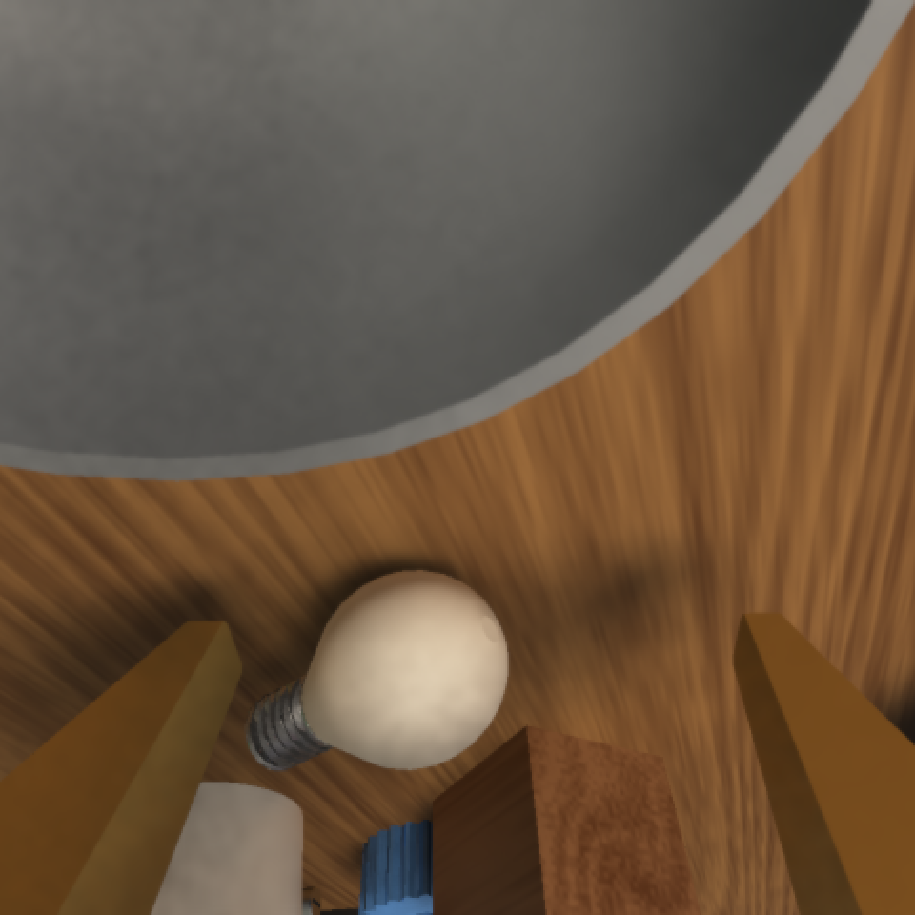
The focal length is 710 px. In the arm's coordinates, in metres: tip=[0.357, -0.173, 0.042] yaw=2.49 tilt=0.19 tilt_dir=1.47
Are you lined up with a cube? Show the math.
Cube: pixel (561, 833)
Spot straight below the gripper: (480, 545)
Gap right in the picture ≈ 0.015 m
Gap up in the picture ≈ -0.088 m
Picture right, in the arm's axes = (cos(yaw), sin(yaw)) = (cos(2.49), sin(2.49)) = (-0.795, 0.606)
Picture up, in the arm's axes = (-sin(yaw), cos(yaw)) = (-0.606, -0.795)
Move = gap right * picture right + gap up * picture up = 0.015 * (-0.795, 0.606) + (-0.088) * (-0.606, -0.795) = (0.041, 0.079) m
Target = tip + move = (0.357, -0.173) + (0.041, 0.079) = (0.398, -0.094) m
Length of the move = sqrt(0.041^2 + 0.079^2) = 0.089 m
Lined up (within 0.02 m)? 0.089 >= 0.02, so no
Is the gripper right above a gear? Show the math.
Gear: pixel (397, 872)
Spot straight below the gripper: (480, 545)
Gap right in the picture ≈ -0.037 m
Gap up in the picture ≈ -0.146 m
Picture right, in the arm's axes = (cos(yaw), sin(yaw)) = (cos(2.49), sin(2.49)) = (-0.795, 0.606)
Picture up, in the arm's axes = (-sin(yaw), cos(yaw)) = (-0.606, -0.795)
Move = gap right * picture right + gap up * picture up = -0.037 * (-0.795, 0.606) + (-0.146) * (-0.606, -0.795) = (0.118, 0.094) m
Target = tip + move = (0.357, -0.173) + (0.118, 0.094) = (0.475, -0.079) m
Length of the move = sqrt(0.118^2 + 0.094^2) = 0.151 m
Lined up (within 0.02 m)? 0.151 >= 0.02, so no
